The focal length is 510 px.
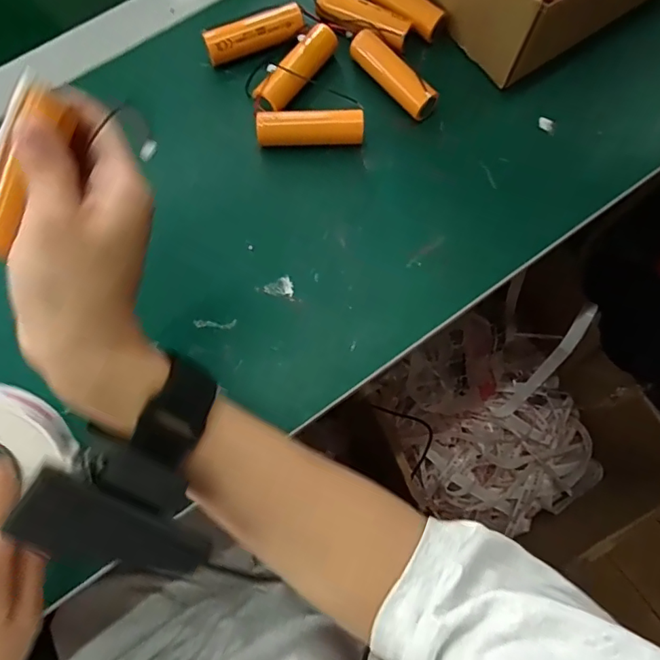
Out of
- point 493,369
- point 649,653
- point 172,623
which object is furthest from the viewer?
point 493,369

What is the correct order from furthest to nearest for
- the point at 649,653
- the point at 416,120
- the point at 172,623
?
the point at 172,623
the point at 416,120
the point at 649,653

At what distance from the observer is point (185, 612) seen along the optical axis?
39.9 cm

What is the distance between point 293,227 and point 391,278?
74 mm

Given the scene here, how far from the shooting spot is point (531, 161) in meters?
0.35

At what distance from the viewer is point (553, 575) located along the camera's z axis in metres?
0.28

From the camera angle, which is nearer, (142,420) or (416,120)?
(142,420)

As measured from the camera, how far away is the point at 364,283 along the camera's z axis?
12.95 inches

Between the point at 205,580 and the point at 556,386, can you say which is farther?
the point at 556,386

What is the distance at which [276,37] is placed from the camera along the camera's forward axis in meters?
0.36

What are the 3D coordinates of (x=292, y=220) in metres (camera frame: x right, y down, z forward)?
(-0.025, -0.074, 0.340)

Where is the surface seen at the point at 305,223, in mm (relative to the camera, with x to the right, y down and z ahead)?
(-17, -71, 340)

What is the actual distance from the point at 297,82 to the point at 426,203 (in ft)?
0.40

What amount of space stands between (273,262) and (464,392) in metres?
0.57

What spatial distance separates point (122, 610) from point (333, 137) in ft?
1.33

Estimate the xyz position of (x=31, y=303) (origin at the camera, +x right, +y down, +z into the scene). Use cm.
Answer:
(-11.2, -1.0, 19.0)

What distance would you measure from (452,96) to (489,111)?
28mm

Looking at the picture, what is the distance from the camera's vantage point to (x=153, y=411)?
20.5cm

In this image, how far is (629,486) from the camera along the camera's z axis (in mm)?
827

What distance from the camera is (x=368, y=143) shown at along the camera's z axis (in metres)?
0.35

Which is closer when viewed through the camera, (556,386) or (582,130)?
(582,130)

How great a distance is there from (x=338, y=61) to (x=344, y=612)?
0.35 meters

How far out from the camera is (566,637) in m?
0.20
